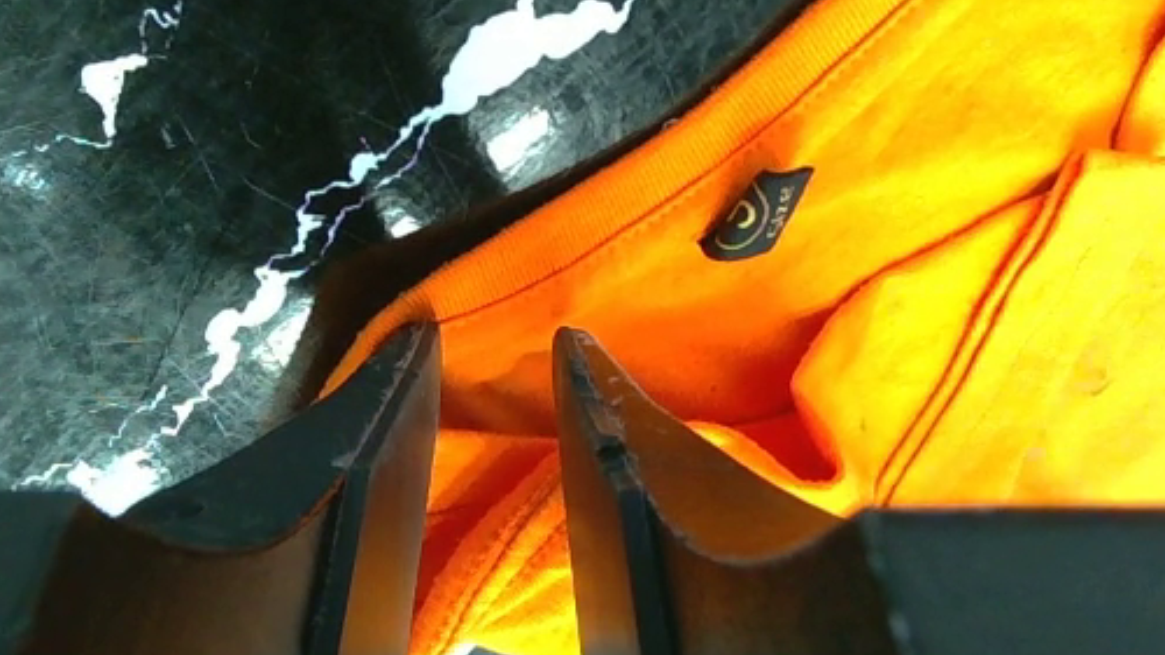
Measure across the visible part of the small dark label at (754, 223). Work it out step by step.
Physical size ≈ 1.9 cm
Edges: (726, 259), (800, 169)
Apparent size = √((800 - 726)² + (259 - 169)²) = 117 px
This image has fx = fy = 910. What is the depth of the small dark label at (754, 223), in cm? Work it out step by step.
Distance from the camera = focal length · physical size / apparent size = 910 · 1.9 / 117 = 14.8 cm
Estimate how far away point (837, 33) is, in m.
0.138
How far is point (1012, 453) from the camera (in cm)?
22.9
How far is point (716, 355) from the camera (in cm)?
17.9
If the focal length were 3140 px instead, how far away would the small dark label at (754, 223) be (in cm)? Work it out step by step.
Distance from the camera = focal length · physical size / apparent size = 3140 · 1.9 / 117 = 51.0 cm
